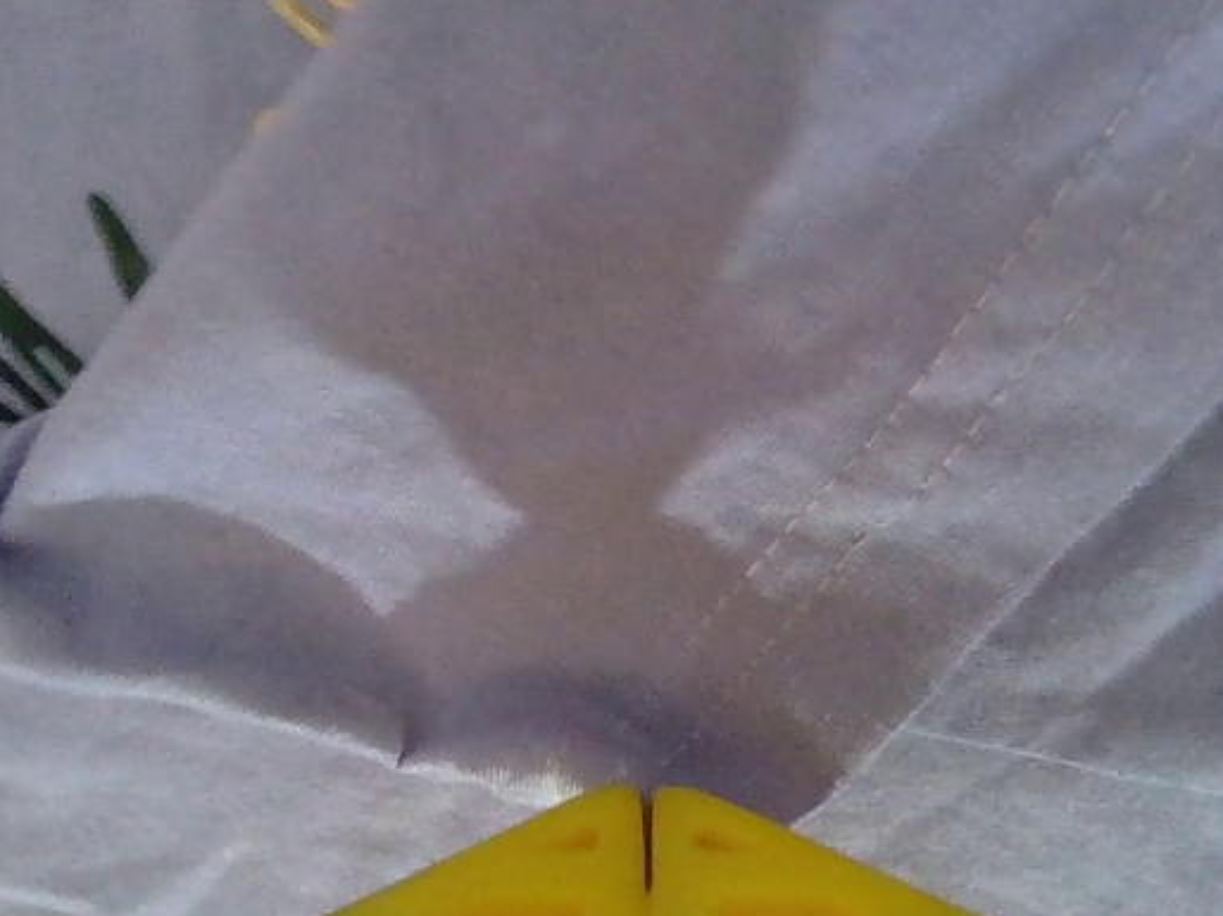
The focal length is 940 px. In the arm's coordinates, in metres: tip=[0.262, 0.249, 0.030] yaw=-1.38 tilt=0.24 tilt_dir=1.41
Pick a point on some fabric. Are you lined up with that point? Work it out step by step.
Fabric: pixel (793, 365)
Spot straight below the gripper: (671, 758)
Offset right in the image ≈ 0.011 m
Offset up in the image ≈ 0.045 m
Image right, in the arm's axes = (cos(yaw), sin(yaw)) = (cos(-1.38), sin(-1.38)) = (0.190, -0.982)
Image up, in the arm's axes = (-sin(yaw), cos(yaw)) = (0.982, 0.190)
Move = offset right × image right + offset up × image up = 0.011 × (0.190, -0.982) + 0.045 × (0.982, 0.190) = (0.046, -0.002) m
Target = tip + move = (0.262, 0.249) + (0.046, -0.002) = (0.308, 0.247) m
Distance to move = √(0.046² + (-0.002)²) = 0.046 m
Lined up (within 0.02 m)? 0.046 ≥ 0.02, so no
